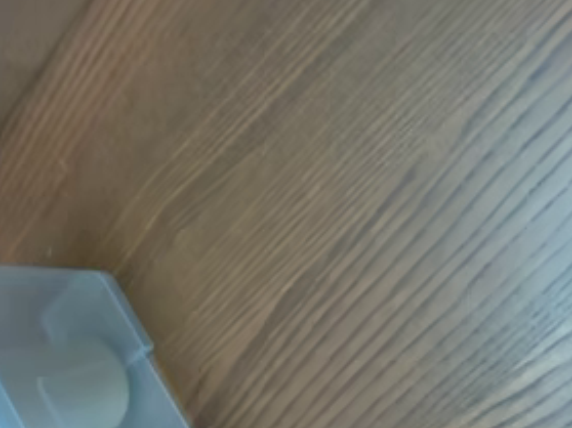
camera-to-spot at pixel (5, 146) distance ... 0.54 m
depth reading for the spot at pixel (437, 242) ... 0.35 m
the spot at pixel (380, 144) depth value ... 0.37 m
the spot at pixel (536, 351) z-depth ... 0.32 m
